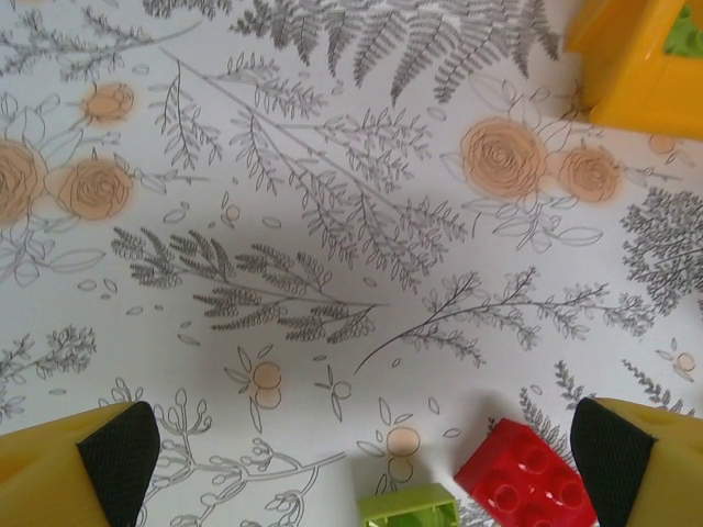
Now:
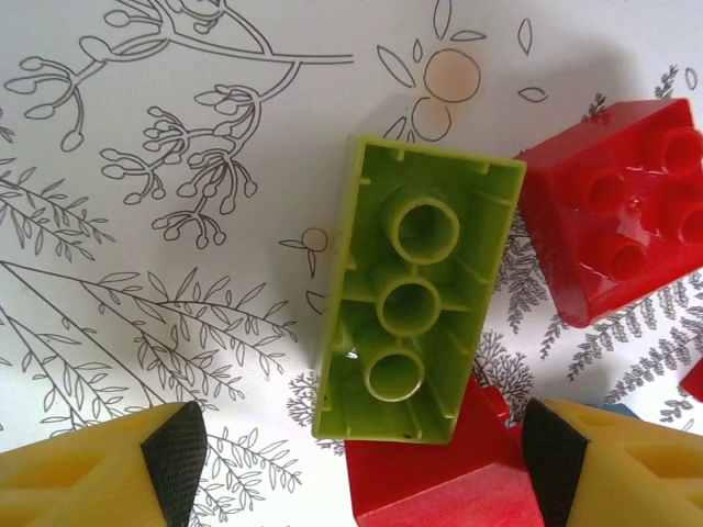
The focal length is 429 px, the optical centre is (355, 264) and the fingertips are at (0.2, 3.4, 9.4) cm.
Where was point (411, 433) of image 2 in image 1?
out of view
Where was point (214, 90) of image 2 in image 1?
[275, 499]
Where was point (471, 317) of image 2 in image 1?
out of view
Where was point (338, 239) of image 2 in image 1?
out of view
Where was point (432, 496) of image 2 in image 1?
out of view
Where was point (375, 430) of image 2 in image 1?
out of view
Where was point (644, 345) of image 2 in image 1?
out of view
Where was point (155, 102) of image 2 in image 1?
[244, 518]
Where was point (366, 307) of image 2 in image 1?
out of view
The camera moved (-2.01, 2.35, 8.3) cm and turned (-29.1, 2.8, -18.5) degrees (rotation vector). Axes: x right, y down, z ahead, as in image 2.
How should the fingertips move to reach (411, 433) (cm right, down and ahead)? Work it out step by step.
Same point in image 1: out of view, so can't triangulate
Depth: about 9.5 cm
Right of the camera = (x - centre x) * depth / focal length = (411 - 355) * 9.5 / 429 = 1.2 cm
Down from the camera = (y - centre y) * depth / focal length = (433 - 264) * 9.5 / 429 = 3.7 cm
From the fingertips = (right, down, depth) - fingertips = (1.2, 3.7, 9.5) - (0.2, 3.4, 9.4) = (1.0, 0.3, 0.1) cm
Between the fingers? yes
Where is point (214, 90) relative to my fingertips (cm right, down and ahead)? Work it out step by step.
Same point in image 1: (275, 499)
Lens distortion: small
With the camera's turn undone = (275, 499) rotated by (29.1, -2.8, 18.5) degrees = (233, 230)
Disparity in y = 230 - 90 = 140 px
Pixels from centre = 230 - 264 = -34 px
Depth = (focal length * move down - pixels from centre * move ahead) / disparity = (429 * 2.35 - (-34) * 8.3) / 140 = (1008.15 - (-282.2)) / 140 = 1290.35 / 140 = 9.2 cm
Right of the camera = (x - centre x) * depth / focal length = (214 - 355) * 9.2 / 429 = -3.0 cm
Down from the camera = (y - centre y) * depth / focal length = (90 - 264) * 9.2 / 429 = -3.7 cm
From the fingertips = (right, down, depth) - fingertips = (-3.0, -3.7, 9.2) - (0.2, 3.4, 9.4) = (-3.2, -7.1, -0.2) cm
Between the fingers? no
